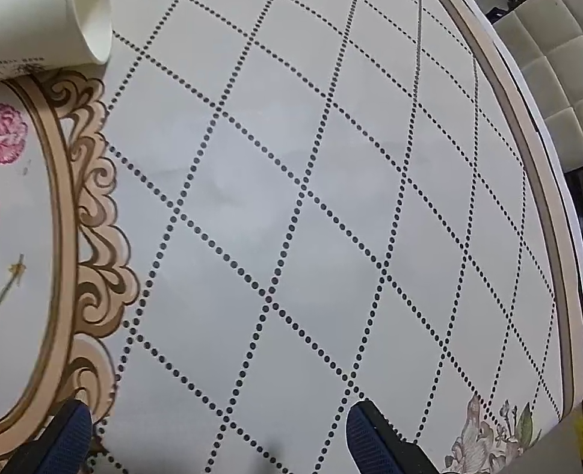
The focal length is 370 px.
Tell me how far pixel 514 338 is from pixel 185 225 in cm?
22.4

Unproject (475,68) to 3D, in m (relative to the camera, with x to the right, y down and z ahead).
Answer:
(0.161, -0.147, 0.266)

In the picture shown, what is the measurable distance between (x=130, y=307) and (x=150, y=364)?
2.8 centimetres

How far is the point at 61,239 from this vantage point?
0.15m

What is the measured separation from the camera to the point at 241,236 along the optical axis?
7.08 inches

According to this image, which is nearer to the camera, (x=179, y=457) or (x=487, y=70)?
(x=179, y=457)

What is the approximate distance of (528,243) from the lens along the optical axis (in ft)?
0.79

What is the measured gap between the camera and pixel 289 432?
16.6 centimetres

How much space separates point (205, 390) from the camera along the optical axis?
159 millimetres

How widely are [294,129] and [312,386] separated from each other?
0.14m

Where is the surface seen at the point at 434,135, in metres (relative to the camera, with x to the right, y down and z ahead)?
(0.097, -0.070, 0.230)

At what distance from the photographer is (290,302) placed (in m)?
0.18

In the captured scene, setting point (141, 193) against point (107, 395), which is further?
point (141, 193)

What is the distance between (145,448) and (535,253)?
0.950 feet

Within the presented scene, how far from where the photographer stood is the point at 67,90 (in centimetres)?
17.2

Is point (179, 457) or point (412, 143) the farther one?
point (412, 143)

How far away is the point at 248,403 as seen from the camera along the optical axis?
164 millimetres

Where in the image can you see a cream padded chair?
[582, 71]
